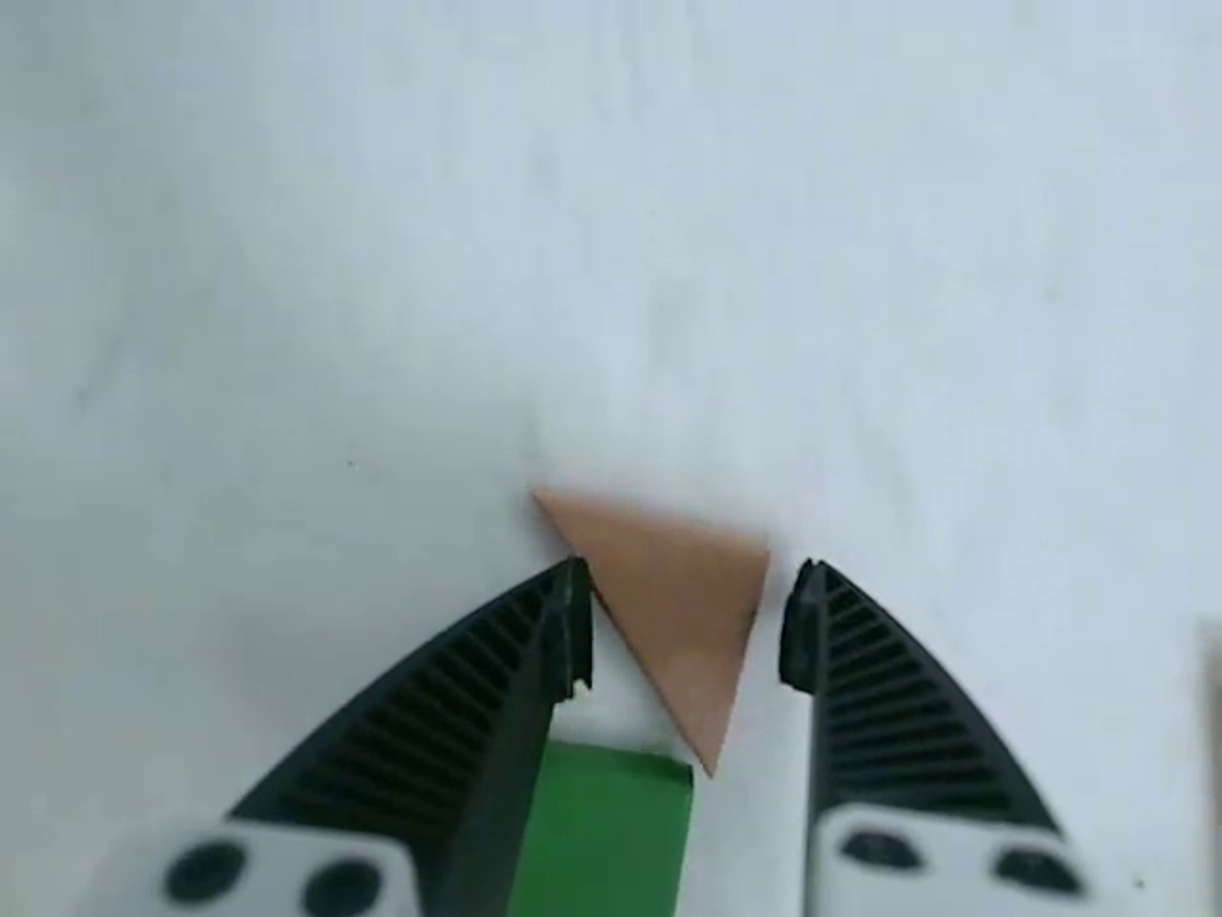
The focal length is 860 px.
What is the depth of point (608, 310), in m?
0.123
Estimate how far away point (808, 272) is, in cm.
12.1
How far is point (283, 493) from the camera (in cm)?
12.8
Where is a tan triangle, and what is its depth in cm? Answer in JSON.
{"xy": [680, 583], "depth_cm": 12.4}
